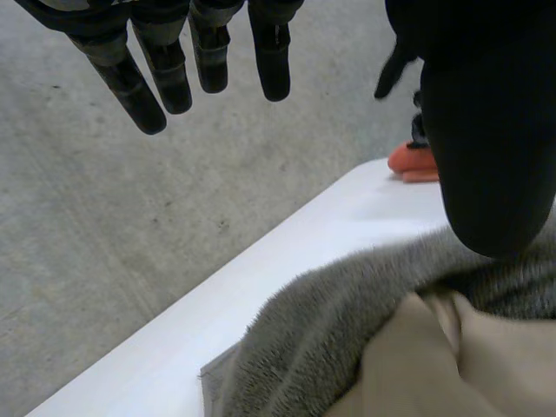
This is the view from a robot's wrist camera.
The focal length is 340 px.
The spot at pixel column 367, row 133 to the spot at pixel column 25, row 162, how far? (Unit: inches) 31.4 in
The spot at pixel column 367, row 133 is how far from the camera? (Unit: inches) 38.2 in
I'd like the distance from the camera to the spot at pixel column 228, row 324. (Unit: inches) 18.3 in
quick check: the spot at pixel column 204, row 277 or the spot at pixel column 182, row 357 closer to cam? The spot at pixel column 182, row 357
